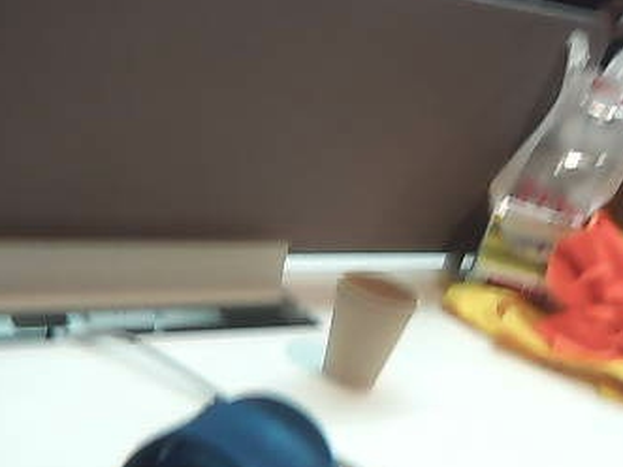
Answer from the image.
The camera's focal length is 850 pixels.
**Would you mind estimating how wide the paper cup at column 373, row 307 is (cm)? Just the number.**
6.0

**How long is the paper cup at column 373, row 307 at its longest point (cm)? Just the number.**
10.8

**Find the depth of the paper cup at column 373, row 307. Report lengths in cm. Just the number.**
76.8

